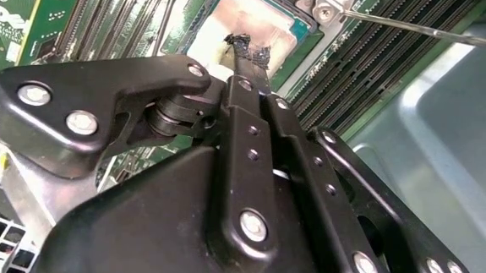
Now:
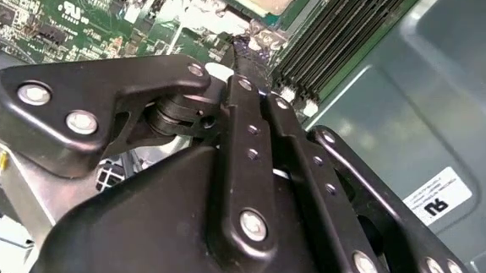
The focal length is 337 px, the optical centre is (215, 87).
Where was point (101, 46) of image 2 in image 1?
hidden
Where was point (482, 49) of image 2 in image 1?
out of view
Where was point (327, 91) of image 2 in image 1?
hidden
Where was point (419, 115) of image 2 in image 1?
hidden
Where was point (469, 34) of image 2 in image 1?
[482, 135]
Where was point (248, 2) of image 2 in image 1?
hidden
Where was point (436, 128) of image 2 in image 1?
hidden
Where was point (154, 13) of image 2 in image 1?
hidden
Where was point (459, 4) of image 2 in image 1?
[469, 89]
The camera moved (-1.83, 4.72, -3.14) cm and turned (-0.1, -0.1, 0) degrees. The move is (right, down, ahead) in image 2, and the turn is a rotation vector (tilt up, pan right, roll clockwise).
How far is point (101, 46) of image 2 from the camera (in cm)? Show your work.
Same point in image 1: hidden, so can't triangulate
Depth ≈ 23.1 cm
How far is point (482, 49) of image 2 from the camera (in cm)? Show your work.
Same point in image 1: out of view, so can't triangulate
Depth ≈ 15.9 cm
